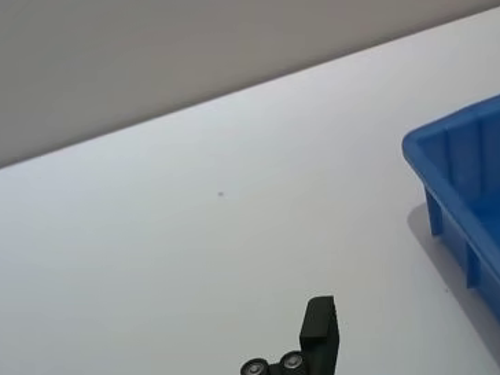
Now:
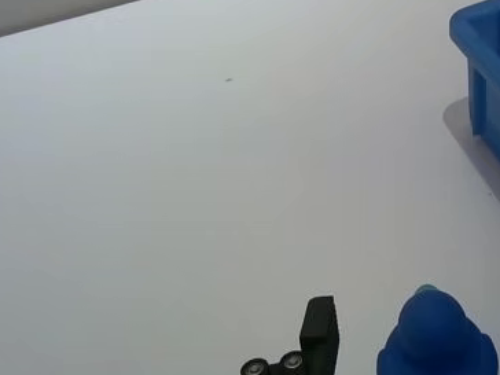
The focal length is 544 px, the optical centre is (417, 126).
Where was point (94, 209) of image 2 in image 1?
[95, 320]
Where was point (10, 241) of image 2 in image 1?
[18, 354]
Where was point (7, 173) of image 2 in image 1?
[19, 290]
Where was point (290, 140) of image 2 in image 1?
[271, 248]
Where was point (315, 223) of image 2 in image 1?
[291, 325]
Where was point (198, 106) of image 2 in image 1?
[190, 220]
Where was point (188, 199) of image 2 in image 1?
[179, 308]
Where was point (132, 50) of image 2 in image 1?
[134, 169]
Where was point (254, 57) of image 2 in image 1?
[241, 171]
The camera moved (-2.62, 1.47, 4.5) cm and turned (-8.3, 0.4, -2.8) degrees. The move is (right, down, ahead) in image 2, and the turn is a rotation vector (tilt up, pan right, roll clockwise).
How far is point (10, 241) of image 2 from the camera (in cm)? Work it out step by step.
Same point in image 1: (18, 354)
Lens distortion: too large to triangulate
Depth ≈ 26.7 cm
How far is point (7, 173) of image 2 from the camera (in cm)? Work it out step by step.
Same point in image 1: (19, 290)
Lens distortion: too large to triangulate
Depth ≈ 29.7 cm
